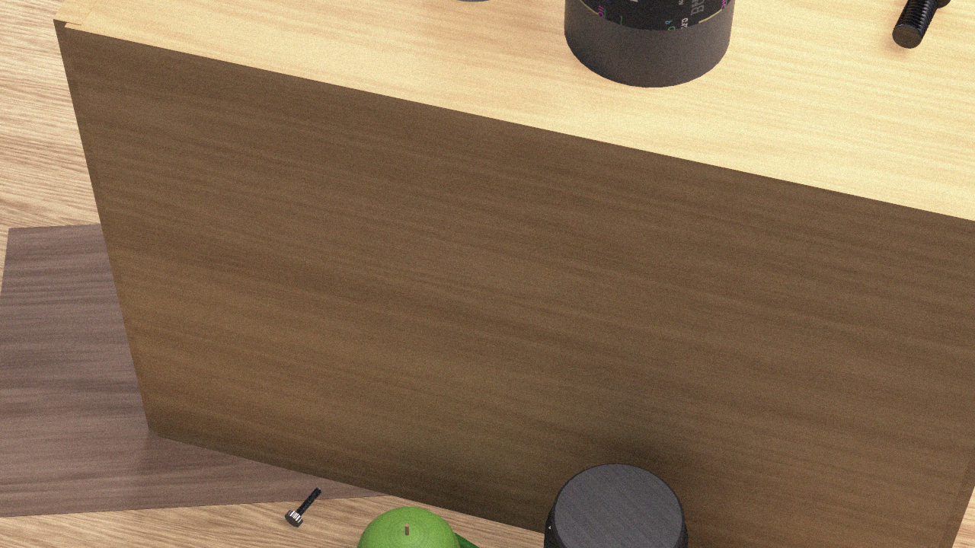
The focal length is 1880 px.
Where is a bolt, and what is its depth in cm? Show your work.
Location: (296, 514)
Edges: (289, 523), (321, 491)
Size in pixels = sqrt((321 - 289)^2 + (523 - 491)^2) = 45 px
Actual size: about 3.1 cm
Depth = focal length * actual size / size in pixels = 1880 * 3.1 / 45 = 129.5 cm
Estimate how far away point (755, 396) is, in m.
1.061
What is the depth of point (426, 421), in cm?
117.6
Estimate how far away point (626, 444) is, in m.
1.133
